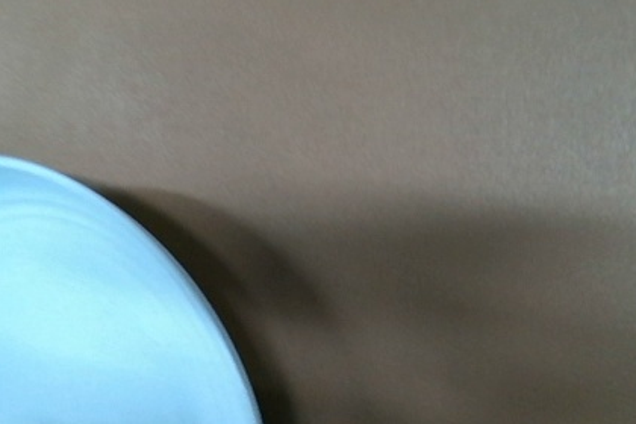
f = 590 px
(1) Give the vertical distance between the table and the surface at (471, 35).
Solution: Its height is 0.0 centimetres.
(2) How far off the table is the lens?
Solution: The camera is at 16.7 centimetres.
